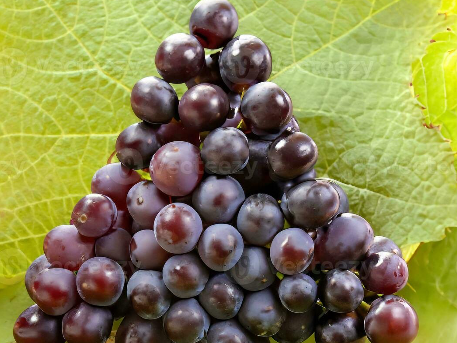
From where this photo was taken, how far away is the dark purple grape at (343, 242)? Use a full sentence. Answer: The camera's distance to the dark purple grape at (343, 242) comes out to 26.0 centimetres.
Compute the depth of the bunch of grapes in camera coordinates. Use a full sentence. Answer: The camera is separated from the bunch of grapes by 25.3 centimetres.
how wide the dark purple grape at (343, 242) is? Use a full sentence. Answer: The dark purple grape at (343, 242) has a width of 1.8 centimetres.
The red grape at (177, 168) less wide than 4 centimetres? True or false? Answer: True
